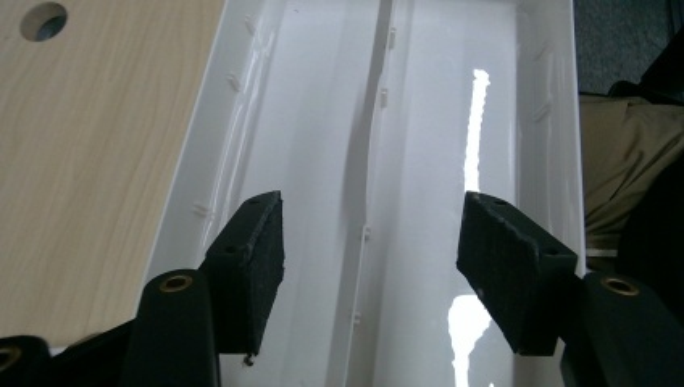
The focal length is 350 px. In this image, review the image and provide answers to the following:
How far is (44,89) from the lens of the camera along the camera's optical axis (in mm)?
341

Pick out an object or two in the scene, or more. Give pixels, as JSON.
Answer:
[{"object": "glossy white rectangular tub", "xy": [420, 121]}]

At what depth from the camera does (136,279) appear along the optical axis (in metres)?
0.279

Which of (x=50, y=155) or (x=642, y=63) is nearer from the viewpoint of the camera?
(x=50, y=155)

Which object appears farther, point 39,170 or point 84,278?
point 39,170

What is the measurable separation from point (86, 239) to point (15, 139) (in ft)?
0.433

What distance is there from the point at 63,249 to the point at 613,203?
1.720ft

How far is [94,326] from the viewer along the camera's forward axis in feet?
0.889

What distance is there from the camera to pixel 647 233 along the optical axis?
0.325 m

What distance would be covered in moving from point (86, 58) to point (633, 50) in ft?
4.332

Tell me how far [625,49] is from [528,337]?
130.7cm

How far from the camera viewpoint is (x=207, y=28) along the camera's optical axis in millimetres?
350

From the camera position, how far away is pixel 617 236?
1.160 ft

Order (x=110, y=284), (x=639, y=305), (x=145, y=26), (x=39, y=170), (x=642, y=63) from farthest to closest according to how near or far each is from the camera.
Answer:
(x=642, y=63), (x=145, y=26), (x=39, y=170), (x=110, y=284), (x=639, y=305)

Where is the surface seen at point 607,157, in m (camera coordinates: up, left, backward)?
(0.039, -0.280, -0.366)

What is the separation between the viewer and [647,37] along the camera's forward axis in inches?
40.25

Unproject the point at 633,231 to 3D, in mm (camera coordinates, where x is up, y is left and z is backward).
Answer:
(-37, -284, -339)

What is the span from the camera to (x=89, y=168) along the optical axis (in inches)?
12.27
